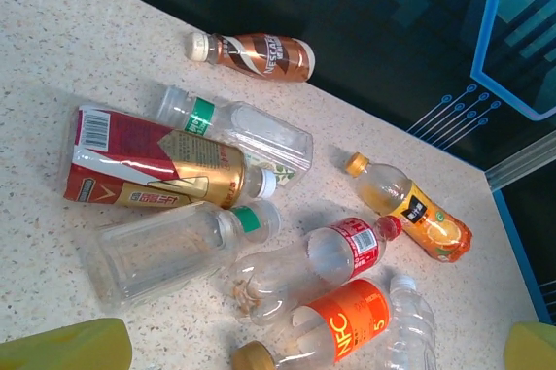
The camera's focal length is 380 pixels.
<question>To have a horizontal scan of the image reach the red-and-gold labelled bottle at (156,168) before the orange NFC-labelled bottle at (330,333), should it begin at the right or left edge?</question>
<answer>left</answer>
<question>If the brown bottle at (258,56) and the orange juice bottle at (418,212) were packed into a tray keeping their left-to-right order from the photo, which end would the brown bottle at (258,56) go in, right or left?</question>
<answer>left</answer>
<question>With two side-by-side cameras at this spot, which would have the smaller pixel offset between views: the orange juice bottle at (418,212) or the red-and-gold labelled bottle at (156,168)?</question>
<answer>the orange juice bottle</answer>
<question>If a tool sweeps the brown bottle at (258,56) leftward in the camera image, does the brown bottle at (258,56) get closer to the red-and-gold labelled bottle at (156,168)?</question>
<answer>yes</answer>
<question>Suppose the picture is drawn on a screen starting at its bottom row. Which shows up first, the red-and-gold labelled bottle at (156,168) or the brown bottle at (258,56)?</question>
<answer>the red-and-gold labelled bottle</answer>
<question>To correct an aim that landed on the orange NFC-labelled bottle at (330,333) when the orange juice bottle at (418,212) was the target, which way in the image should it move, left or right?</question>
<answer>right</answer>
